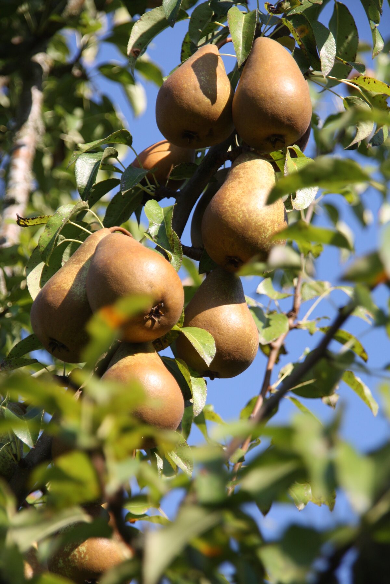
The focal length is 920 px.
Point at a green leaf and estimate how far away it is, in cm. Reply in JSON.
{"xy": [320, 177], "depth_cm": 52.7}
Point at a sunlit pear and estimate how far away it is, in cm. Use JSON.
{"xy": [66, 304], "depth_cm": 74.0}
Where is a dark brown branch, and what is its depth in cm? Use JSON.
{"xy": [296, 374], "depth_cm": 52.8}
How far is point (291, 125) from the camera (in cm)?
78.2
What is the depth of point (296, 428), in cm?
46.6
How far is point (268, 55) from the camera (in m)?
0.807
